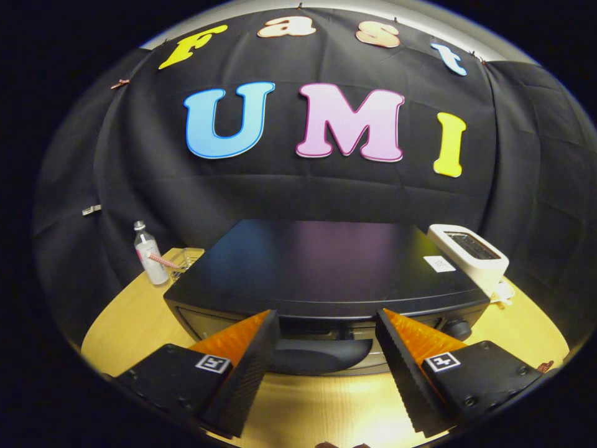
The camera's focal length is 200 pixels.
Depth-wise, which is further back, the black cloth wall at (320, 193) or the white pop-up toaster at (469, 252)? The black cloth wall.
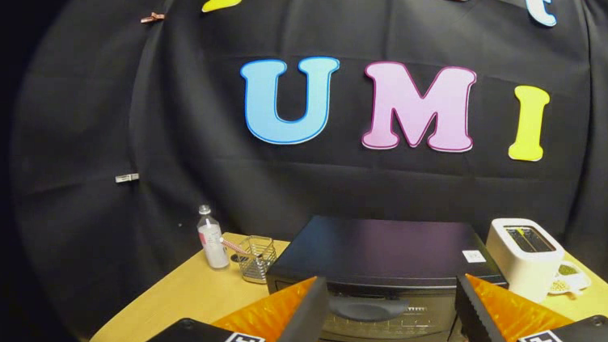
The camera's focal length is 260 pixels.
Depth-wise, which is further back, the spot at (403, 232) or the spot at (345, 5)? The spot at (345, 5).
